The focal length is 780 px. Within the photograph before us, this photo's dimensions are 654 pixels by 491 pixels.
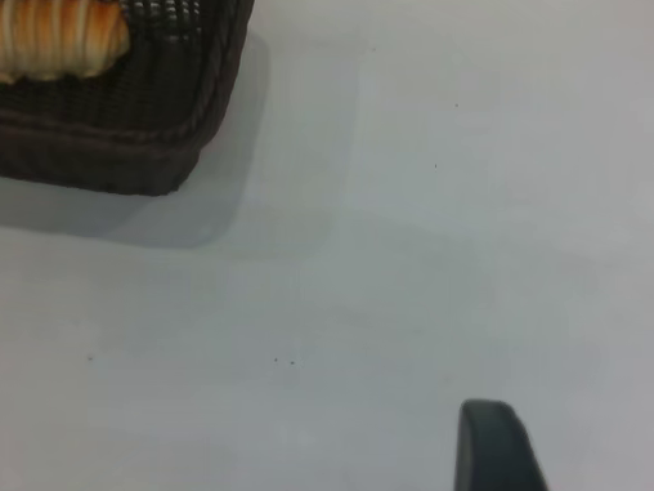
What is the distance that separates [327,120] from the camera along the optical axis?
552 millimetres

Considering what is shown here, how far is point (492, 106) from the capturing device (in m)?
0.568

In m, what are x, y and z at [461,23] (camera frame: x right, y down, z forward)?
(0.103, -0.170, 0.610)

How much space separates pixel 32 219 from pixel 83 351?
0.328 feet

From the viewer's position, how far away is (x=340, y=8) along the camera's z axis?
61.1 centimetres

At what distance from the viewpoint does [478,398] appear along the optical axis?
45.1cm

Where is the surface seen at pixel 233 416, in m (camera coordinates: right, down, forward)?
(-0.052, 0.096, 0.436)

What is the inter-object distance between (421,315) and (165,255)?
163mm

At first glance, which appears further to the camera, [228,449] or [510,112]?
[510,112]

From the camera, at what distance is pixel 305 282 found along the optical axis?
1.585ft

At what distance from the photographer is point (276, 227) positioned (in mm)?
503

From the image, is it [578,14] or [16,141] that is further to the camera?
[578,14]

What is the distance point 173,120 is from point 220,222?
0.250 feet

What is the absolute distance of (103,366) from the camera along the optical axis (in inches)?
17.56

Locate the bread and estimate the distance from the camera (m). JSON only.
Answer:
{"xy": [12, 38], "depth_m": 0.477}

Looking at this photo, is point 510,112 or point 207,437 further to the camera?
point 510,112

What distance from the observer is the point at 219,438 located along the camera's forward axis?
42.9 centimetres

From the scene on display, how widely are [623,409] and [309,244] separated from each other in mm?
208
